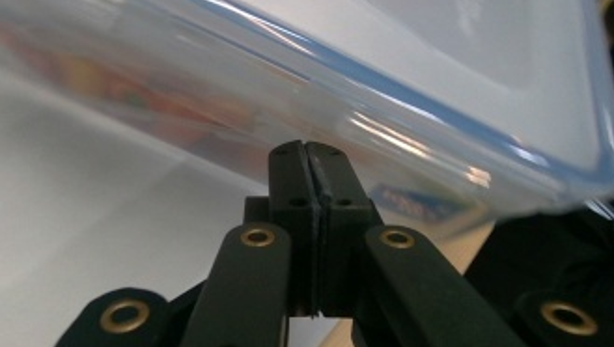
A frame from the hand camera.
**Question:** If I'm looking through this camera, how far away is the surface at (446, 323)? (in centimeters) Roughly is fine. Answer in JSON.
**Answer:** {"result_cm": 6}

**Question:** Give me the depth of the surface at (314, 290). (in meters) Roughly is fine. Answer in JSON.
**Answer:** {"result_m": 0.09}

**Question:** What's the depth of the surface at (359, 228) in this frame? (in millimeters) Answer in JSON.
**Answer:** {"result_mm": 85}

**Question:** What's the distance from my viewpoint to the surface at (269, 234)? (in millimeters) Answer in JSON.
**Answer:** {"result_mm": 79}

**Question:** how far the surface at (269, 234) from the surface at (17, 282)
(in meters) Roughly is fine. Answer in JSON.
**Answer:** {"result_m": 0.08}

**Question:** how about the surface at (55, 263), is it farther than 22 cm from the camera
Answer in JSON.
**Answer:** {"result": false}

